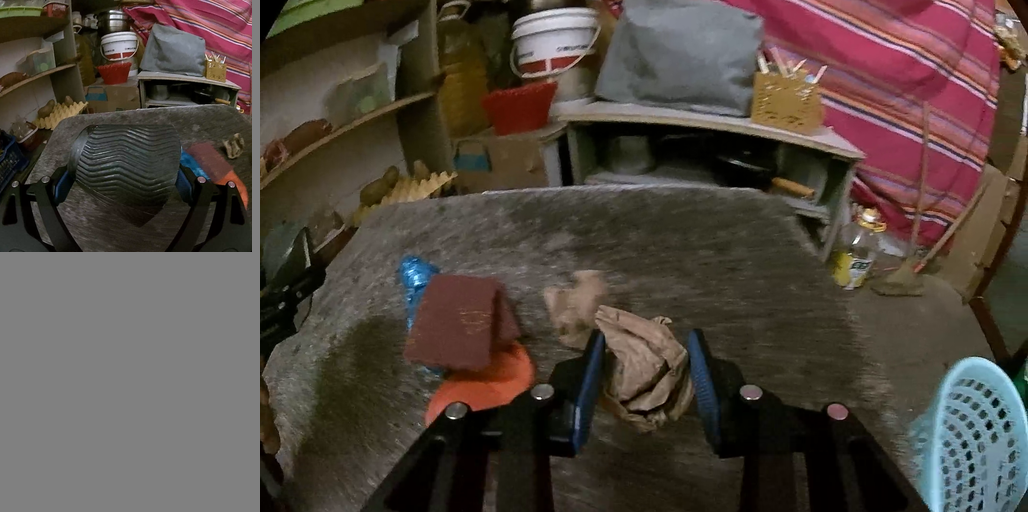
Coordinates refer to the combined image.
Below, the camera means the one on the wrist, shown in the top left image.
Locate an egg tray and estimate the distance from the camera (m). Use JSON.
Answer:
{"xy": [59, 114], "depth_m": 0.618}

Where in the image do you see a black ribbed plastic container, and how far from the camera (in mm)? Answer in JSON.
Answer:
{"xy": [127, 155], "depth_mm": 79}

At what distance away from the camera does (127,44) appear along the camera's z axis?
0.737m

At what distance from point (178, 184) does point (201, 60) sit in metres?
0.839

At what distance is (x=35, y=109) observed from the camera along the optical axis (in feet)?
1.931

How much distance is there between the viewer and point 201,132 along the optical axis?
28.3 cm

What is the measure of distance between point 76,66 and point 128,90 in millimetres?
338

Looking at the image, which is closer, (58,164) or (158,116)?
(58,164)

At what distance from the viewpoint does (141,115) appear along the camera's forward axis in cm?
36.9

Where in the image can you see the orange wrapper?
(239, 186)

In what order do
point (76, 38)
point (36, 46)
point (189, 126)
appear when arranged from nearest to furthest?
point (189, 126), point (36, 46), point (76, 38)

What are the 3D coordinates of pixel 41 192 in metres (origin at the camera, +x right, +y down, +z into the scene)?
(-0.053, 0.043, 0.053)

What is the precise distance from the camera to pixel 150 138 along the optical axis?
0.288ft

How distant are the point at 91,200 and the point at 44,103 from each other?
0.742 meters

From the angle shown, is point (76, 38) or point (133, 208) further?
point (76, 38)

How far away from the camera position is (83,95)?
2.305 ft

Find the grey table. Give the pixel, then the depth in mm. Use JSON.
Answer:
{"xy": [210, 118], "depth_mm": 330}

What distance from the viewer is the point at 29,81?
333 millimetres

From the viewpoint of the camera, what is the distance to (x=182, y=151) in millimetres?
199

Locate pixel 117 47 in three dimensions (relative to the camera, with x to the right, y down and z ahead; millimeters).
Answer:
(-59, -573, 747)

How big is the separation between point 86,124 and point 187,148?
29.2 centimetres
